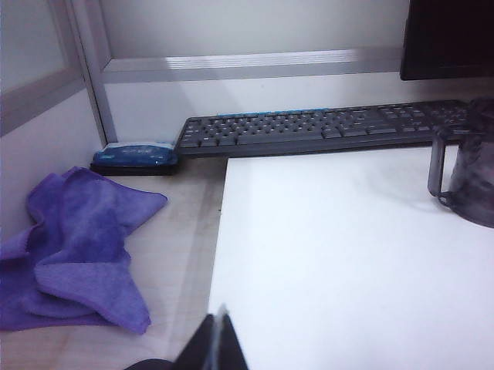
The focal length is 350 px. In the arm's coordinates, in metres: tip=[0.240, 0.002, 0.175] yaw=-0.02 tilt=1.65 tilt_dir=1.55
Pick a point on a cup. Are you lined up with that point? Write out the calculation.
Cup: at (468, 172)
Where the gripper would land, going straight down: below the picture
Gap right in the picture ~ 0.195 m
Gap up in the picture ~ 0.218 m
Picture right, in the arm's axes = (cos(yaw), sin(yaw)) = (cos(-0.02), sin(-0.02)) = (1.000, -0.020)
Picture up, in the arm's axes = (-sin(yaw), cos(yaw)) = (0.020, 1.000)
Move = gap right * picture right + gap up * picture up = 0.195 * (1.000, -0.020) + 0.218 * (0.020, 1.000) = (0.199, 0.214) m
Target = tip + move = (0.240, 0.002) + (0.199, 0.214) = (0.439, 0.216) m
Distance to move = sqrt(0.199**2 + 0.214**2) = 0.292 m
Lined up (within 0.02 m)? 0.292 >= 0.02, so no
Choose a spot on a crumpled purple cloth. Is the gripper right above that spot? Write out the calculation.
Crumpled purple cloth: at (73, 247)
Where the gripper would land, going straight down: below the picture
Gap right in the picture ~ -0.171 m
Gap up in the picture ~ 0.215 m
Picture right, in the arm's axes = (cos(yaw), sin(yaw)) = (cos(-0.02), sin(-0.02)) = (1.000, -0.020)
Picture up, in the arm's axes = (-sin(yaw), cos(yaw)) = (0.020, 1.000)
Move = gap right * picture right + gap up * picture up = -0.171 * (1.000, -0.020) + 0.215 * (0.020, 1.000) = (-0.167, 0.218) m
Target = tip + move = (0.240, 0.002) + (-0.167, 0.218) = (0.073, 0.220) m
Distance to move = sqrt((-0.167)**2 + 0.218**2) = 0.275 m
Lined up (within 0.02 m)? 0.275 >= 0.02, so no
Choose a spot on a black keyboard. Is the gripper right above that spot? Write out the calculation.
Black keyboard: at (324, 127)
Where the gripper would land, going straight down: below the picture
Gap right in the picture ~ 0.101 m
Gap up in the picture ~ 0.402 m
Picture right, in the arm's axes = (cos(yaw), sin(yaw)) = (cos(-0.02), sin(-0.02)) = (1.000, -0.020)
Picture up, in the arm's axes = (-sin(yaw), cos(yaw)) = (0.020, 1.000)
Move = gap right * picture right + gap up * picture up = 0.101 * (1.000, -0.020) + 0.402 * (0.020, 1.000) = (0.109, 0.400) m
Target = tip + move = (0.240, 0.002) + (0.109, 0.400) = (0.349, 0.402) m
Distance to move = sqrt(0.109**2 + 0.400**2) = 0.415 m
Lined up (within 0.02 m)? 0.415 >= 0.02, so no
